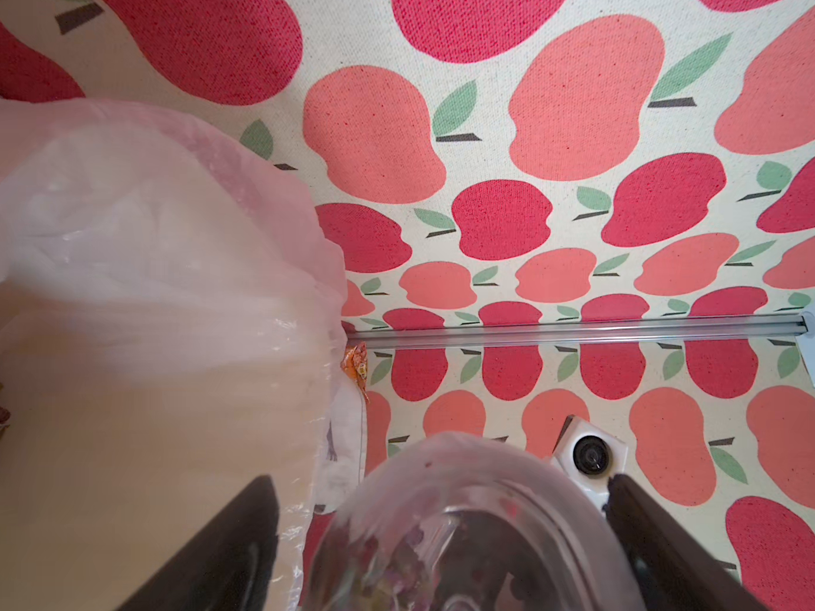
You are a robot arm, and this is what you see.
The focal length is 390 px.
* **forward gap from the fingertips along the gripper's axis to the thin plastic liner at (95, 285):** 15.0 centimetres.
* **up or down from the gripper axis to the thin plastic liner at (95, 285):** Down.
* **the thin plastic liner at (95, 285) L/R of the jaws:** Left.
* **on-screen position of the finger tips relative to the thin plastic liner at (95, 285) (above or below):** Below.
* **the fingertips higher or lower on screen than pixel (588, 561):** Higher.
